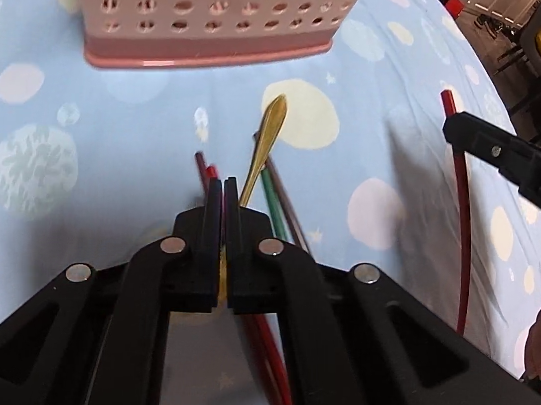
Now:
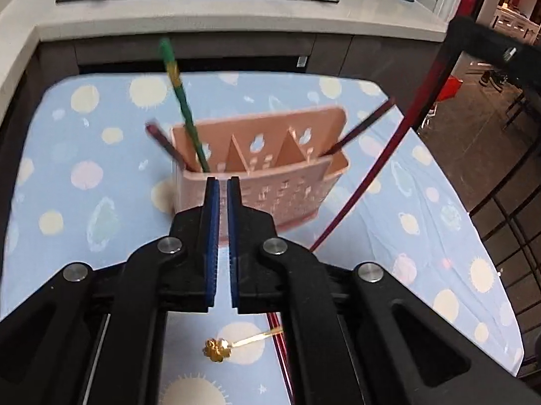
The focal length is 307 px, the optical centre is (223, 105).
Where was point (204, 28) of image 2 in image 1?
out of view
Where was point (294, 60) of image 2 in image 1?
out of view
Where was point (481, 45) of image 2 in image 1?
moved
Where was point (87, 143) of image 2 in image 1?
out of view
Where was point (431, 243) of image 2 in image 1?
hidden
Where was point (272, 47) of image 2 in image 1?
out of view
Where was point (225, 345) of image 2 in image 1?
hidden
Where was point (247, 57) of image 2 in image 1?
out of view
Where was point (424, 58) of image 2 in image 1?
out of view
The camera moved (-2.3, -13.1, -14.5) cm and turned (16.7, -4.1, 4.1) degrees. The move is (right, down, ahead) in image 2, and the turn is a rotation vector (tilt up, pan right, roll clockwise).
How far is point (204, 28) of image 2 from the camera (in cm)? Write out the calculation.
Match in image 1: out of view, so can't triangulate
Depth ~ 66.5 cm
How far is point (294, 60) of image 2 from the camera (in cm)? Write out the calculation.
Match in image 1: out of view, so can't triangulate
Depth ~ 80.5 cm
